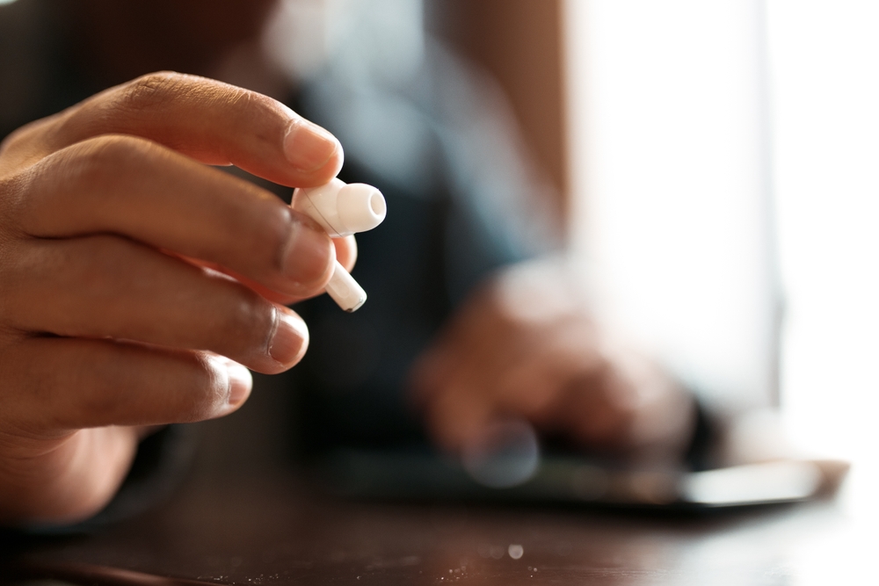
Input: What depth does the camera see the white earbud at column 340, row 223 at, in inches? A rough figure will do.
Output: 7in
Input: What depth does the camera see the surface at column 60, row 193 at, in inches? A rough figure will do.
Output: 7in
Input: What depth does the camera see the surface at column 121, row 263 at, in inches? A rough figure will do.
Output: 7in
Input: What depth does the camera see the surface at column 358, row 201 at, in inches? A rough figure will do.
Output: 7in
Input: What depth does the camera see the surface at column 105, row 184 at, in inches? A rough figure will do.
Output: 7in
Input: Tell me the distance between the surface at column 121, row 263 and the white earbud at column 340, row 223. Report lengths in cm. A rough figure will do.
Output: 5cm
